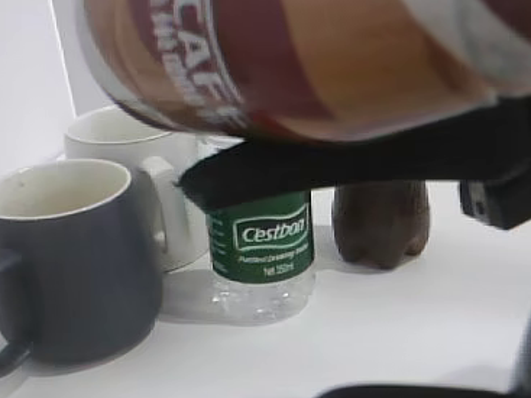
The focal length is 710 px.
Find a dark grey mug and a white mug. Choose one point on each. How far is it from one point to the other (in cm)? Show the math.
Dark grey mug: pixel (65, 274), depth: about 34.1 cm
White mug: pixel (158, 157), depth: about 41.2 cm
Difference in the image plane: about 7.5 cm
Depth difference = 41.2 - 34.1 = 7.1 cm
Distance = sqrt(difference in the image plane^2 + depth difference^2) = sqrt(7.5^2 + 7.1^2) = 10.3 cm
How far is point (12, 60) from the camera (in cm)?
58.8
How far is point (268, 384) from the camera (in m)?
0.346
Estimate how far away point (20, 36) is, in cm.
59.7
